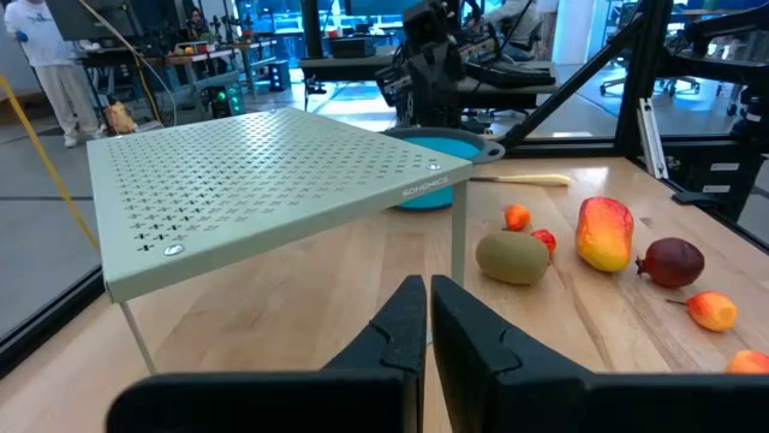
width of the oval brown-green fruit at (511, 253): 69 mm
